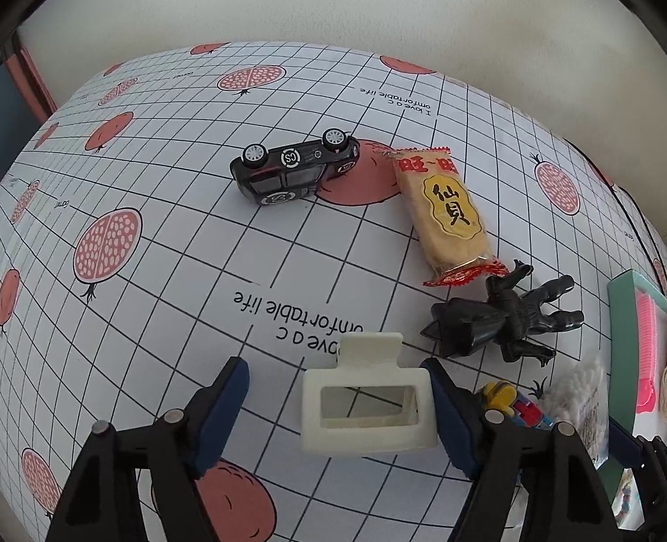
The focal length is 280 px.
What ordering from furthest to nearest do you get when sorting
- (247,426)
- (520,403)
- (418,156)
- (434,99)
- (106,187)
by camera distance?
(434,99) > (106,187) > (418,156) > (247,426) > (520,403)

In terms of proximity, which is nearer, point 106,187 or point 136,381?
point 136,381

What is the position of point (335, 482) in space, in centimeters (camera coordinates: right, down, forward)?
(0.1, 9.8, 10.0)

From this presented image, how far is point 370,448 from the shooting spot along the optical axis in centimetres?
8.1

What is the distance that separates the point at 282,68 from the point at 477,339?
30.6 cm

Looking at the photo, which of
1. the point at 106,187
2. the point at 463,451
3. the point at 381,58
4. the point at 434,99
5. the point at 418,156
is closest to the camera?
the point at 463,451

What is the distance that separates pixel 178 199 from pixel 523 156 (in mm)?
294

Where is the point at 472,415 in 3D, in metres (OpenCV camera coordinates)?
(0.044, 0.045, 0.070)

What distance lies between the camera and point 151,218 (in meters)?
0.154

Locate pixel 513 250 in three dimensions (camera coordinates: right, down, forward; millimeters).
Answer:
(119, -16, 155)

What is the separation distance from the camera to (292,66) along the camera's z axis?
0.782 ft

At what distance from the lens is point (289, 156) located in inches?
5.32

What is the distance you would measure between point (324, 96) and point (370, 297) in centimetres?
18.7

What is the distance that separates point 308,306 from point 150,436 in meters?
0.093

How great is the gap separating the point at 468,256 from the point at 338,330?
2.91 inches

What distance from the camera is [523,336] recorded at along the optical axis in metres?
0.107

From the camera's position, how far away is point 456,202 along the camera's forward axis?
5.23 inches

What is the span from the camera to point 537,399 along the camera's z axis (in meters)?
0.116

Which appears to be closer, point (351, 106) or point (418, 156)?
point (418, 156)

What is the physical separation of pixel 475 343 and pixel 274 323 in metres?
0.093

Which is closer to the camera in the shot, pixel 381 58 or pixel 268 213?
pixel 268 213

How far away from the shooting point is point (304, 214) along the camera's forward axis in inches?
6.15

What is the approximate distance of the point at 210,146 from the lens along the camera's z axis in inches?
7.13
